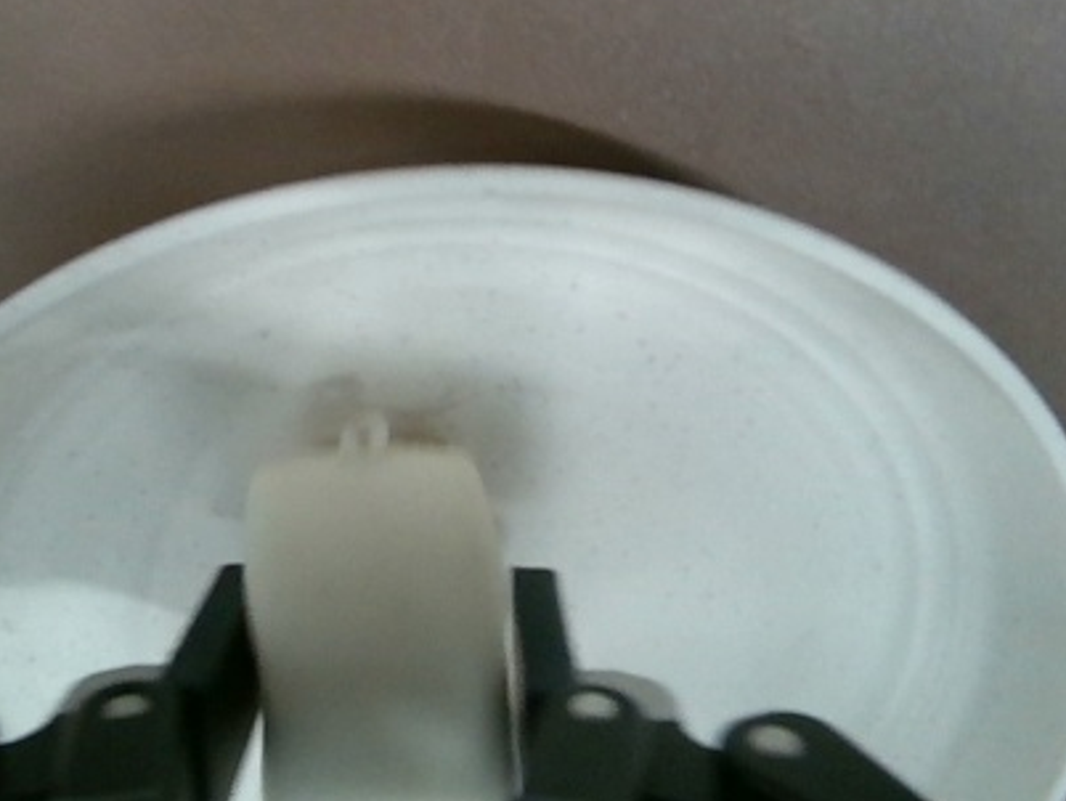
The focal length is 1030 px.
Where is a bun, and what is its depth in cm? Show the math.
Position in the image: (377, 651)
Opposite edges: (258, 670), (512, 649)
Size in pixels = √((512 - 258)² + (670 - 649)²) = 255 px
Real size ≈ 3.3 cm
Distance from the camera = focal length × real size / size in pixels = 1030 × 3.3 / 255 = 13.3 cm
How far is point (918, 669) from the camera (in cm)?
17.8
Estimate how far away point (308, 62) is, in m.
0.134
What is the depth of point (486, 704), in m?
0.130
